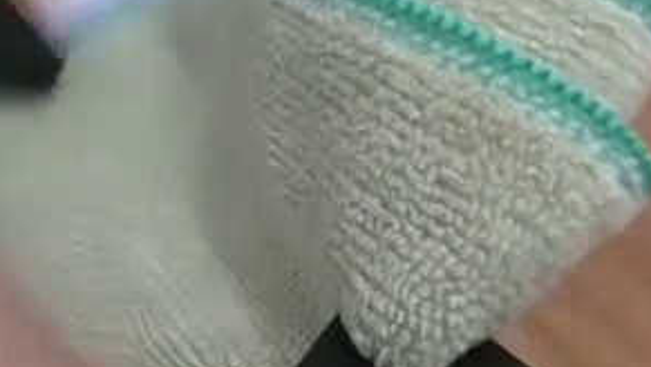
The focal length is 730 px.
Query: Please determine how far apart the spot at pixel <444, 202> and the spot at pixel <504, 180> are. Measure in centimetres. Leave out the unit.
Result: 0.8
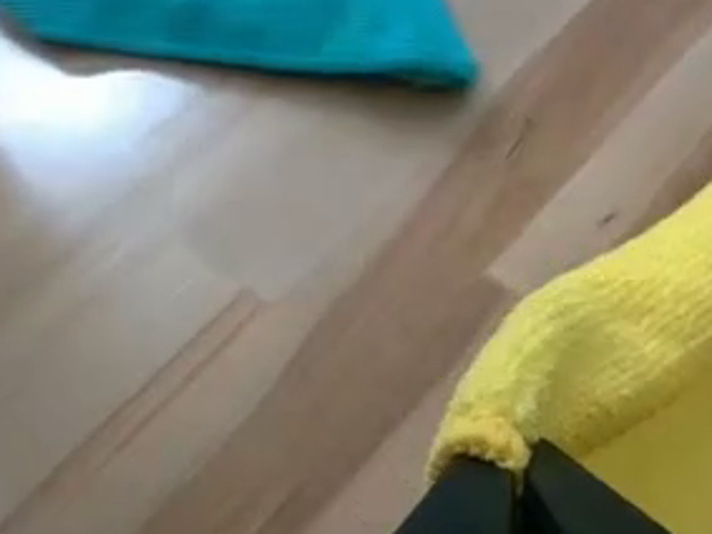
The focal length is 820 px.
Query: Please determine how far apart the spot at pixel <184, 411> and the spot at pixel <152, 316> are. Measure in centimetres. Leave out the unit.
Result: 3.6
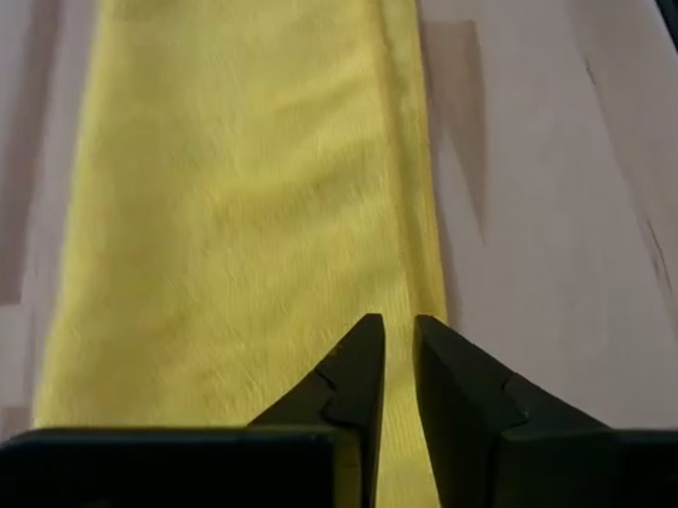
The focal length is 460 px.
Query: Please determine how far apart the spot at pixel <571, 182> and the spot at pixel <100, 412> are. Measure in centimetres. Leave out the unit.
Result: 22.2
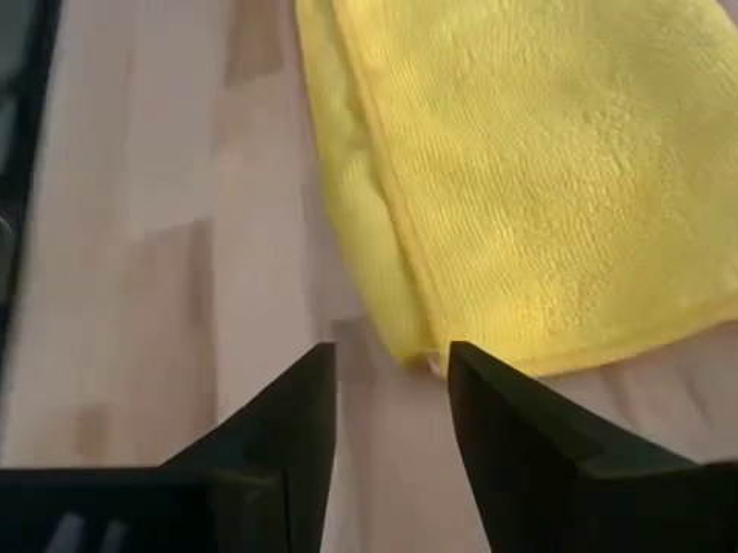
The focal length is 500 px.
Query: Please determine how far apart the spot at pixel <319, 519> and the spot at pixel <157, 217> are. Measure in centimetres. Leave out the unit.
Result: 16.7
